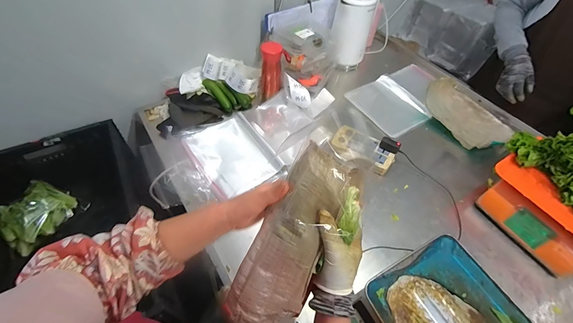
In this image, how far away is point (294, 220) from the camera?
373 millimetres

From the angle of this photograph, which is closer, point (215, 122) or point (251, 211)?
point (251, 211)

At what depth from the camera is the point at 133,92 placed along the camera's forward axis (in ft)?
3.736

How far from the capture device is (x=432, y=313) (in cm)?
50.7

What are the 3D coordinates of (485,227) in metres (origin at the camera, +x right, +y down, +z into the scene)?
(0.516, 0.171, 0.728)

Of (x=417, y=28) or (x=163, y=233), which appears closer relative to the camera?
(x=163, y=233)

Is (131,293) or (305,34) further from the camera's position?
(305,34)

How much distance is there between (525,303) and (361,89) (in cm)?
74.1

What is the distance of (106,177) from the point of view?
953 mm

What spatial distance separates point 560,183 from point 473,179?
218 millimetres

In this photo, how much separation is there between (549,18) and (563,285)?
74.2 cm

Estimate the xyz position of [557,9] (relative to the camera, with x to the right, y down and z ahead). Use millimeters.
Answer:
(782, -439, 795)

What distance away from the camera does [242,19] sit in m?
0.983

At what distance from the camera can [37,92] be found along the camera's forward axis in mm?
824

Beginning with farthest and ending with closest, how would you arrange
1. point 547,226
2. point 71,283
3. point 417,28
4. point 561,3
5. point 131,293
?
1. point 417,28
2. point 561,3
3. point 547,226
4. point 131,293
5. point 71,283

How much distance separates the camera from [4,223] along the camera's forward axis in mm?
739

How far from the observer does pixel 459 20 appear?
3.810 feet

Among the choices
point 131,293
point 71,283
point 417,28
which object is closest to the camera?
point 71,283

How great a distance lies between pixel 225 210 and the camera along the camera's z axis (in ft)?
1.334

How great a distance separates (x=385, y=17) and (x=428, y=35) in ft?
0.824

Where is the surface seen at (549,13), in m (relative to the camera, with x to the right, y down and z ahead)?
(0.779, -0.437, 0.815)

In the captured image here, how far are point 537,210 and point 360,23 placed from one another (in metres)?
0.753

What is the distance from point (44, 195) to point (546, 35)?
1549mm
